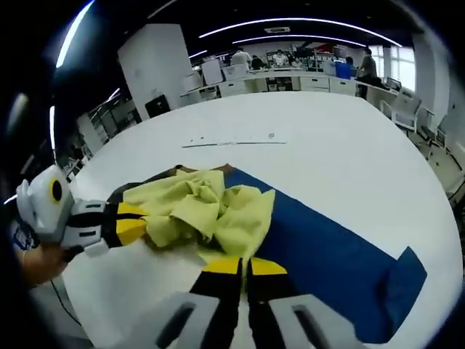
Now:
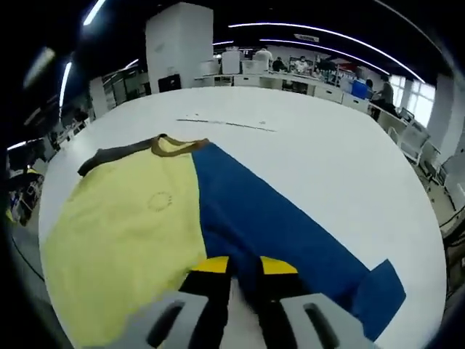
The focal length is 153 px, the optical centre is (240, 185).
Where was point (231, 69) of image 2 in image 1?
[214, 79]
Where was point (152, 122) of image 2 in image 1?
[157, 153]
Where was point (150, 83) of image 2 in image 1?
[138, 109]
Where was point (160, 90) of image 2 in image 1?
[150, 115]
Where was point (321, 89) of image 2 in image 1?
[306, 78]
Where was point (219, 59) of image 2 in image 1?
[199, 71]
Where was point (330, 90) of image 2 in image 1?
[315, 78]
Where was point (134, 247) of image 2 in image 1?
hidden
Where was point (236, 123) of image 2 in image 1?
[246, 141]
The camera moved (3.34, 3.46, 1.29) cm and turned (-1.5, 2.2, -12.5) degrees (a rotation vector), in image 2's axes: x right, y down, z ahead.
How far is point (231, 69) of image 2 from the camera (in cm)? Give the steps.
Same point in image 1: (214, 79)
Lens distortion: too large to triangulate
Depth ≈ 180.5 cm
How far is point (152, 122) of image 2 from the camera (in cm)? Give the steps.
Same point in image 1: (157, 153)
Lens distortion: too large to triangulate
Depth ≈ 41.8 cm
